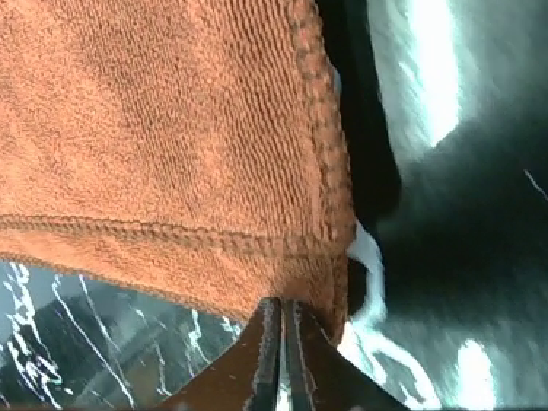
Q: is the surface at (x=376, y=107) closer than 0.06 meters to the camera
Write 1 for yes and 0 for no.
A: 0
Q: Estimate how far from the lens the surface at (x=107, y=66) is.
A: 0.140 meters
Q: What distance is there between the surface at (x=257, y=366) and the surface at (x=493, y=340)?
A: 0.054 meters
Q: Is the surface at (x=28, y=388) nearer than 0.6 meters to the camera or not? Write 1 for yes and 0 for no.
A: 1
